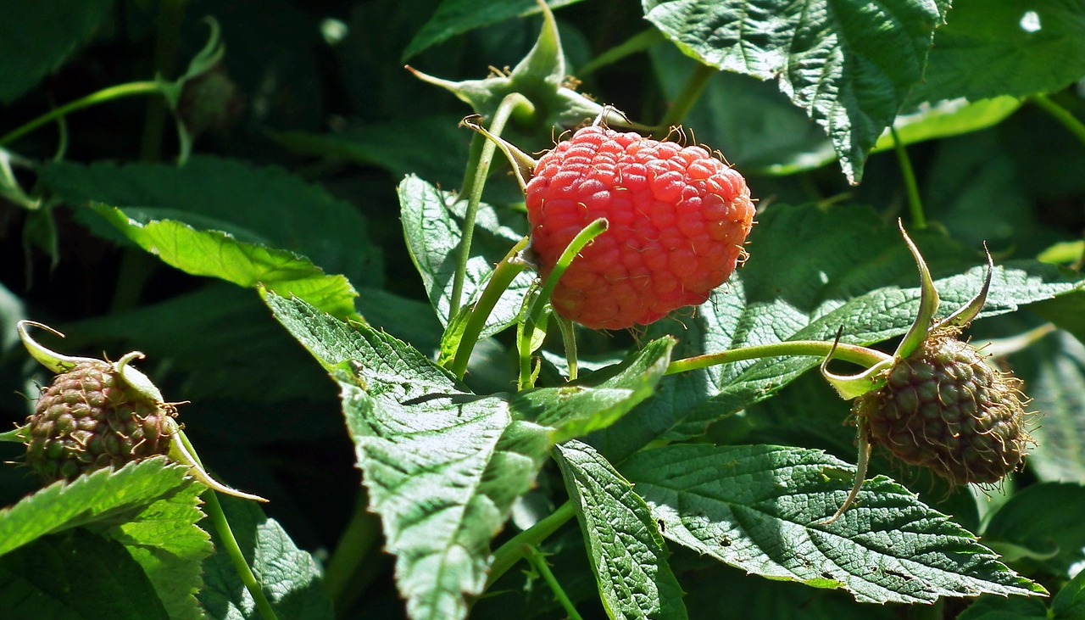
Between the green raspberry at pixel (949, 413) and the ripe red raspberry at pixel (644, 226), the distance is 3.3 cm.
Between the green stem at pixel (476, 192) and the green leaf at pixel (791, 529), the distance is 4.3 cm.
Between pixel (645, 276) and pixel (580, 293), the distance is 0.6 cm.
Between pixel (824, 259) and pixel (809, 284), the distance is 0.5 cm.
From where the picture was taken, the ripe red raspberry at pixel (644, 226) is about 14.3 cm away.
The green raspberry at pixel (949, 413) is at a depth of 14.6 cm.
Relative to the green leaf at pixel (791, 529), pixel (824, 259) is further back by 3.2 cm.
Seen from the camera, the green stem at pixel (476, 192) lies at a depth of 14.7 cm.
